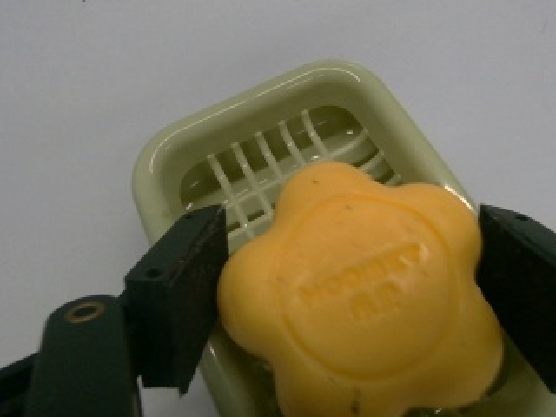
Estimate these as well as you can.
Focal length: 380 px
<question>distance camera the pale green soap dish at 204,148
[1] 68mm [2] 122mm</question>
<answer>2</answer>
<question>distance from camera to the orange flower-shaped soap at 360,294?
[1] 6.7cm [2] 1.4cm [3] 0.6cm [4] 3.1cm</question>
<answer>1</answer>
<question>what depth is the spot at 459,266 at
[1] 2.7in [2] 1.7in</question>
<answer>1</answer>
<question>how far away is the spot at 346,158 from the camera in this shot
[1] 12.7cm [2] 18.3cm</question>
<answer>1</answer>
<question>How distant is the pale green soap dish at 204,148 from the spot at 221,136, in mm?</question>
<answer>7mm.</answer>
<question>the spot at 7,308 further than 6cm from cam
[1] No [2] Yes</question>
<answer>2</answer>
